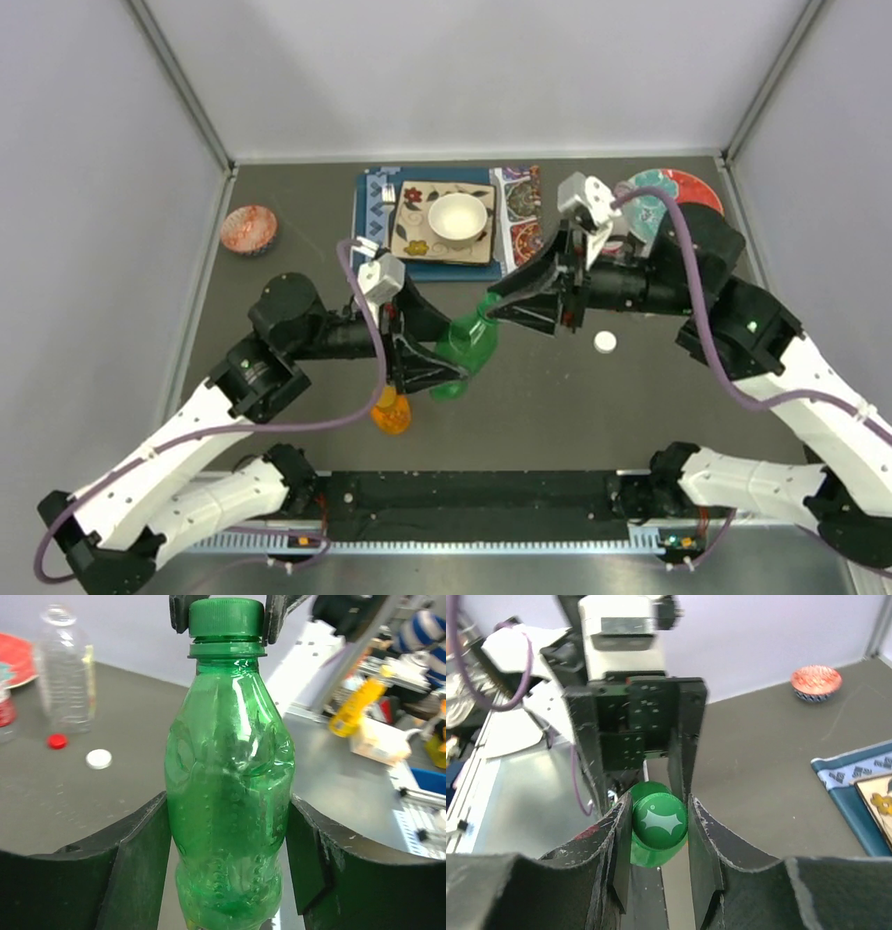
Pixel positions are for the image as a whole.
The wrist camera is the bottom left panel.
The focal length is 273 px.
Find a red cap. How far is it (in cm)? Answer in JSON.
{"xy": [57, 741], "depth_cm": 51.4}
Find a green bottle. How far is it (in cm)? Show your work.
Location: (226, 804)
Opposite edges: (164, 763), (294, 763)
Apparent size = 294 - 164 = 130 px
Physical size ≈ 5.7 cm
Distance from the camera = focal length × physical size / apparent size = 273 × 5.7 / 130 = 12.0 cm
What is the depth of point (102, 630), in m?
0.703
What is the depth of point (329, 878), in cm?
7.7
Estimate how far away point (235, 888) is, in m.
0.124
